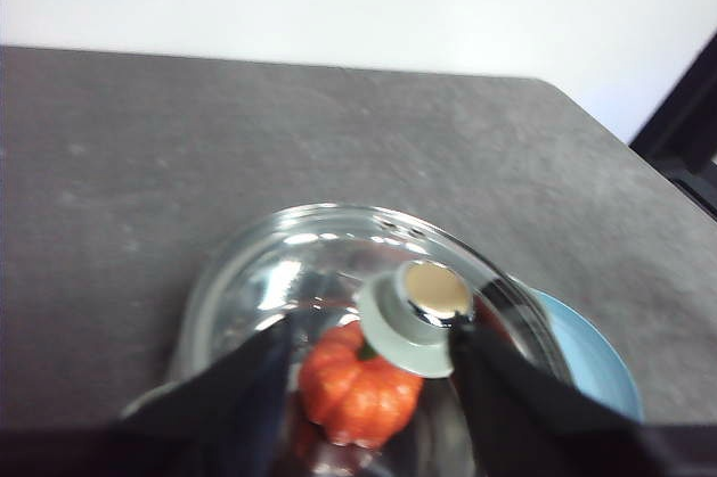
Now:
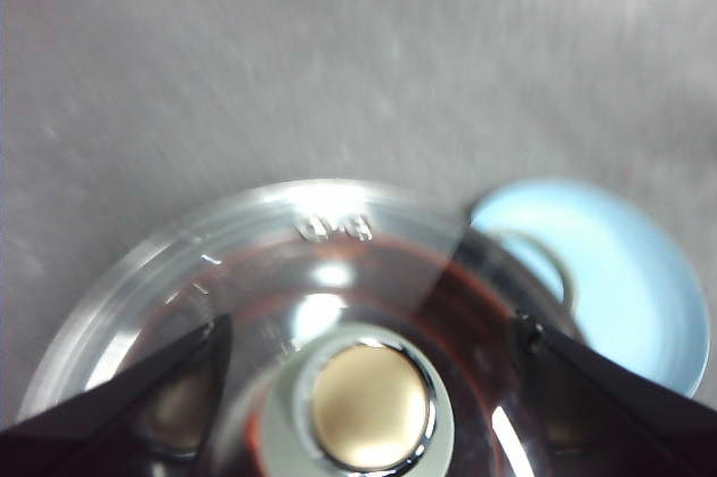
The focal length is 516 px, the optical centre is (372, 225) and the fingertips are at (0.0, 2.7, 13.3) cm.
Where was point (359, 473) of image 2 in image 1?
[426, 318]
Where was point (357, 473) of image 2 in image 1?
[426, 314]
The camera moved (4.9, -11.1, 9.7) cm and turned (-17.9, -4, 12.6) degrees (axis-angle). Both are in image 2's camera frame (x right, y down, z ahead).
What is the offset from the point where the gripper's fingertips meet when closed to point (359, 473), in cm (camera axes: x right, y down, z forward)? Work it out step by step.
In image 1: (426, 318)
Lens distortion: small
With the camera's turn undone = (426, 318) rotated by (17.9, 4, -12.6) degrees = (464, 139)
Shift in y = 139 - 473 = -334 px
Pixels from centre = 139 - 225 = -86 px
Depth = (focal length × move down - pixels from centre × move ahead) / shift = (516 × (-11.1) - (-86) × 9.7) / (-334) = (-5727.6 - (-834.2)) / (-334) = -4893.4 / (-334) = 14.7 cm
Right of the camera = (x - centre x) × depth / focal length = (359 - 372) × 14.7 / 516 = -0.4 cm
Down from the camera = (y - centre y) × depth / focal length = (473 - 225) × 14.7 / 516 = 7.1 cm
Offset = (right, down, depth) - fingertips = (-0.4, 7.1, 14.7) - (0.0, 2.7, 13.3) = (-0.4, 4.4, 1.4) cm
Between the fingers? no
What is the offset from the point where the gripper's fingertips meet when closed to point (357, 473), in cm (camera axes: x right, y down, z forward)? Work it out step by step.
In image 1: (426, 314)
Lens distortion: small
With the camera's turn undone = (426, 314) rotated by (17.9, 4, -12.6) degrees = (463, 135)
Shift in y = 135 - 473 = -338 px
Pixels from centre = 135 - 225 = -90 px
Depth = (focal length × move down - pixels from centre × move ahead) / shift = (516 × (-11.1) - (-90) × 9.7) / (-338) = (-5727.6 - (-873)) / (-338) = -4854.6 / (-338) = 14.4 cm
Right of the camera = (x - centre x) × depth / focal length = (357 - 372) × 14.4 / 516 = -0.4 cm
Down from the camera = (y - centre y) × depth / focal length = (473 - 225) × 14.4 / 516 = 6.9 cm
Offset = (right, down, depth) - fingertips = (-0.4, 6.9, 14.4) - (0.0, 2.7, 13.3) = (-0.4, 4.2, 1.1) cm
Between the fingers? no
